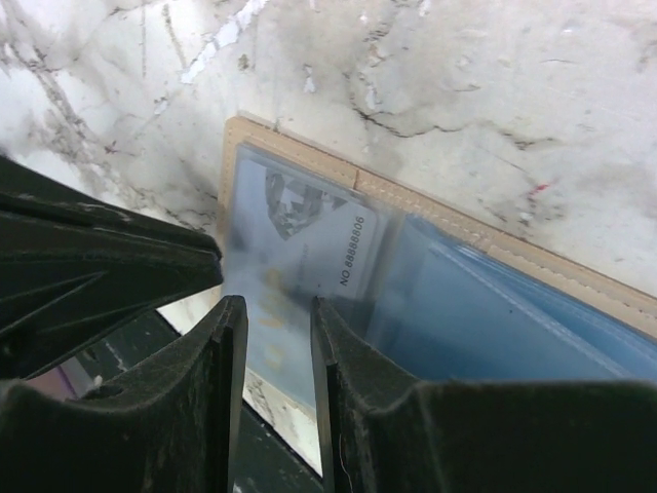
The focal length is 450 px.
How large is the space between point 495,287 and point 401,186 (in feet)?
0.12

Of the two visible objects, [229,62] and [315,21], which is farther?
[229,62]

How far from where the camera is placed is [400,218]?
0.426ft

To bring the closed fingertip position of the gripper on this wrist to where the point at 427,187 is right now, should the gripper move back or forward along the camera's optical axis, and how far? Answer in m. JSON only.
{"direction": "back", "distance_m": 0.023}

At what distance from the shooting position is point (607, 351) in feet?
0.34

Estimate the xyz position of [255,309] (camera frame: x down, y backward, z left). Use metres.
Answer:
(0.026, -0.179, 0.030)

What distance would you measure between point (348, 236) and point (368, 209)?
0.01 metres

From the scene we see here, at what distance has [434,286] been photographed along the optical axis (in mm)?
125

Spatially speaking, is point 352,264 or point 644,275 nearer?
point 644,275

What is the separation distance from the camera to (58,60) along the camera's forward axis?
24.1cm

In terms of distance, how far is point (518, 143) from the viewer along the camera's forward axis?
0.11 metres

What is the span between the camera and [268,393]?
19.8 cm

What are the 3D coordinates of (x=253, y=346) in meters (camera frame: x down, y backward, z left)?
(0.043, -0.189, 0.033)

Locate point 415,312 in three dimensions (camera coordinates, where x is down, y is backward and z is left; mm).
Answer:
(19, -130, -25)

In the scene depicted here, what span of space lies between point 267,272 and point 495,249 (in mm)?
83

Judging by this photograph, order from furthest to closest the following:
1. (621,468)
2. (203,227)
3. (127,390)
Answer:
1. (203,227)
2. (127,390)
3. (621,468)

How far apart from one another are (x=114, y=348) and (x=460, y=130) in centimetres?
27.6

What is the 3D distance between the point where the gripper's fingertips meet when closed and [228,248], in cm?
4.3

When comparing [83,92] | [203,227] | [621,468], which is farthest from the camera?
[83,92]

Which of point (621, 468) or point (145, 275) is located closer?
point (621, 468)

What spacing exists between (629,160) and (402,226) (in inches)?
2.13

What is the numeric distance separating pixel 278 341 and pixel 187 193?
0.255ft

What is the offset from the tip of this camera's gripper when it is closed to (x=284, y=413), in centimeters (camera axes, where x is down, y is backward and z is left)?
(5.4, -4.7, 0.2)

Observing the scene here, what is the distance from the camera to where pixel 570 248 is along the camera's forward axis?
10.7cm

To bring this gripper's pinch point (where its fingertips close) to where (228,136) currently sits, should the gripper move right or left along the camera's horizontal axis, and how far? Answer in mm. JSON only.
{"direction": "left", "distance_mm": 21}

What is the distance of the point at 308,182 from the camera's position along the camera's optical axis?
145 mm

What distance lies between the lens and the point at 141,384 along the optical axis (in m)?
0.07
